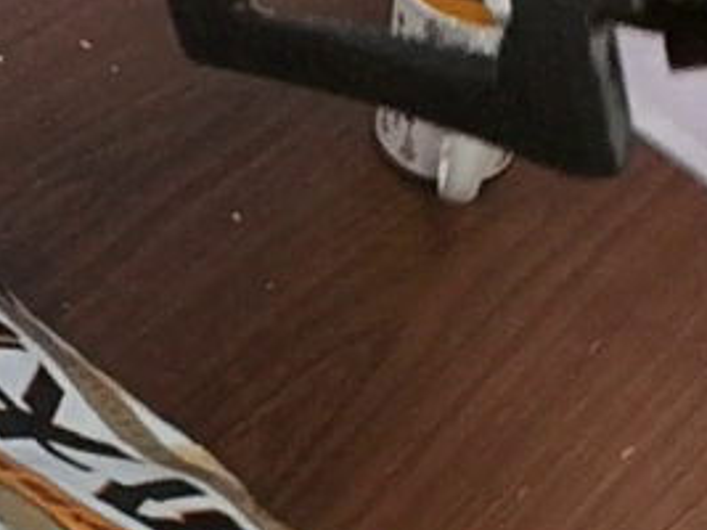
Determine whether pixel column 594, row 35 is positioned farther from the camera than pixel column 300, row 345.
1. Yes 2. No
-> 2
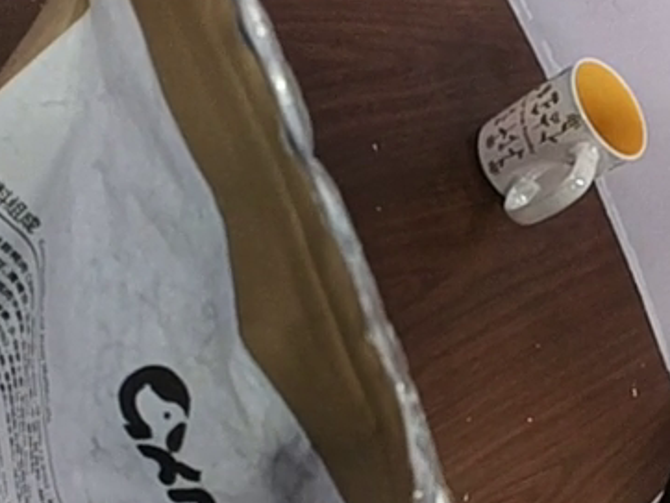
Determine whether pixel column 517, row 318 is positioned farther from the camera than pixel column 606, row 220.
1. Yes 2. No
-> 2
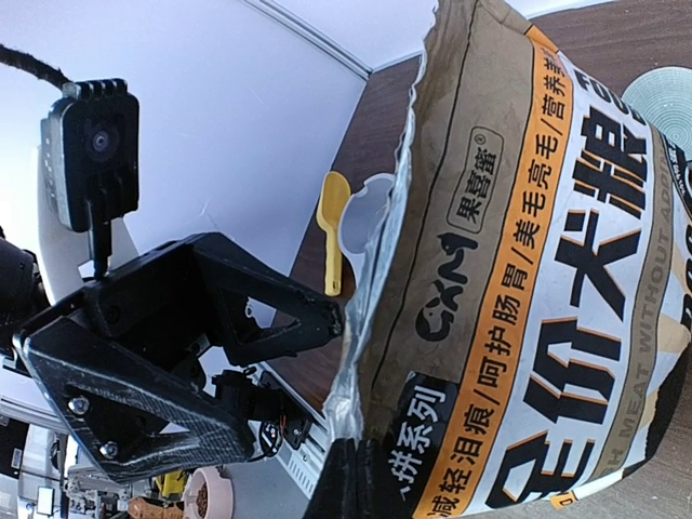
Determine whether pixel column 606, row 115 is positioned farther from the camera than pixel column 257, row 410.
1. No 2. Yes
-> 1
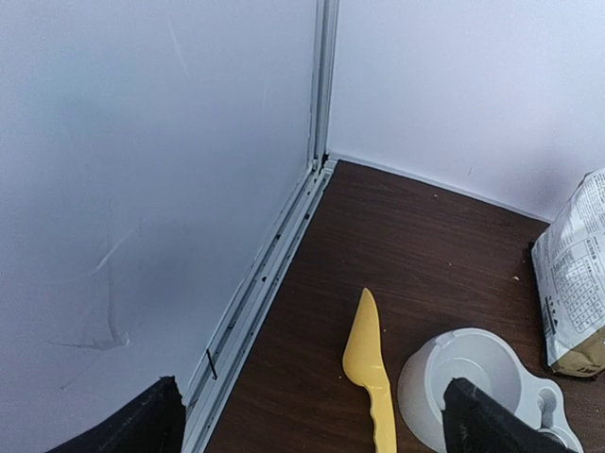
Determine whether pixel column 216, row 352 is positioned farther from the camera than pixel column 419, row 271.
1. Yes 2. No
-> 2
